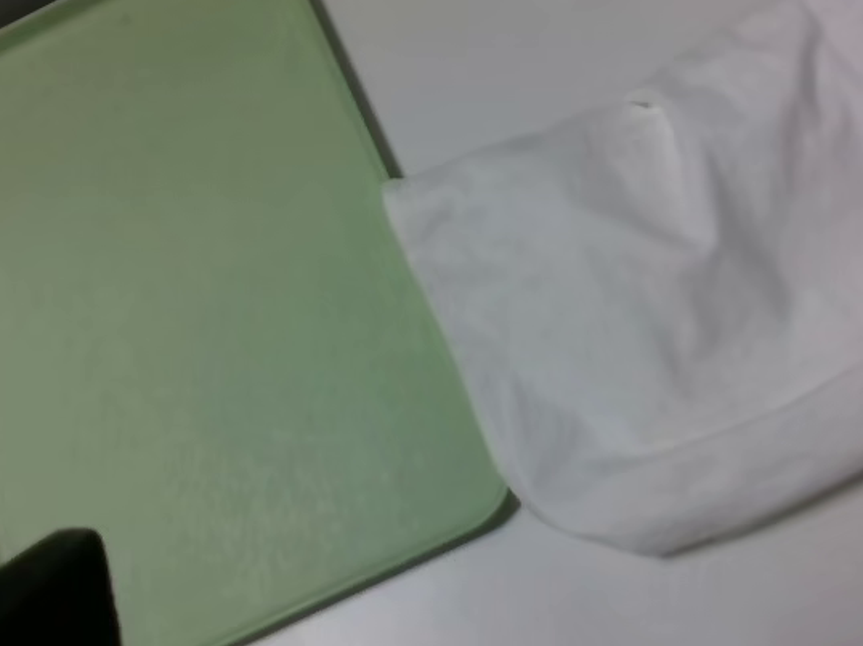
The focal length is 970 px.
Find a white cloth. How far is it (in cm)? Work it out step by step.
Location: (701, 289)
Edges: (669, 67), (862, 470)
Apparent span = √((862 - 669)² + (470 - 67)²) = 447 px
Actual span ≈ 21.0 cm
Distance = focal length × actual span / apparent span = 970 × 21.0 / 447 = 45.6 cm
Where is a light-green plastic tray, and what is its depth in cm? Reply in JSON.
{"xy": [206, 375], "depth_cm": 48.2}
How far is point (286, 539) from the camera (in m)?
0.456
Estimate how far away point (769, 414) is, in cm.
43.8
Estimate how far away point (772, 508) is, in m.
0.429
